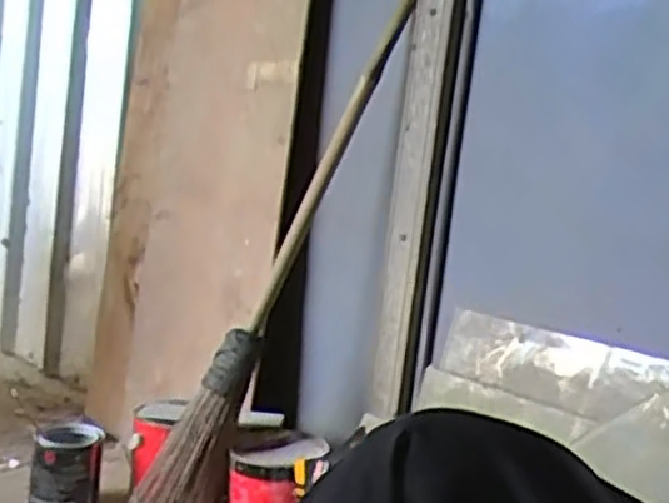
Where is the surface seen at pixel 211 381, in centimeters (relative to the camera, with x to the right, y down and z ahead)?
(-18.1, 19.2, 128.6)

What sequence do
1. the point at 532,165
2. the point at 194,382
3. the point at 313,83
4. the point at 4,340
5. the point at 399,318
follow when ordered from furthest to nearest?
the point at 4,340 > the point at 194,382 > the point at 313,83 > the point at 399,318 > the point at 532,165

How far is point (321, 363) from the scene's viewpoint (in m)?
1.420

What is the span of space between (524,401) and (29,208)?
1.779 meters

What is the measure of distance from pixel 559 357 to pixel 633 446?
164 millimetres

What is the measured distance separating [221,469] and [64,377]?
41.31 inches

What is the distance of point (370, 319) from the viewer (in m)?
1.442

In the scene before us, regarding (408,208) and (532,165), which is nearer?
(532,165)

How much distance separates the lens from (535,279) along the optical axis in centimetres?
121.3

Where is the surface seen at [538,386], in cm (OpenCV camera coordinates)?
(27.5, 18.1, 115.7)

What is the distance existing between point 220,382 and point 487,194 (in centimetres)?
48.5

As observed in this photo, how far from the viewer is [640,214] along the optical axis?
1.140m

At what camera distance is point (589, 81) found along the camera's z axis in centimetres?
114.4

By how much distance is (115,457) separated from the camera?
1.602m

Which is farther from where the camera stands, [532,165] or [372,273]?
[372,273]

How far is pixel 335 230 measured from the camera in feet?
4.500

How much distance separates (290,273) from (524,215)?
369 mm

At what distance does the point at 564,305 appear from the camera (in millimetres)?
1190

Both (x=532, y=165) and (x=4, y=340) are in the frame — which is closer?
(x=532, y=165)

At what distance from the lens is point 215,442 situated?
1299 millimetres

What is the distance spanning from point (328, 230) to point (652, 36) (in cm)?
55.2

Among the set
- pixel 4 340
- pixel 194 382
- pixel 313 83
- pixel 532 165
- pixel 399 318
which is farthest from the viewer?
pixel 4 340

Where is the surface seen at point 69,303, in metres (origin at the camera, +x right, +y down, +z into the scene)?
(-0.642, 0.126, 2.122)
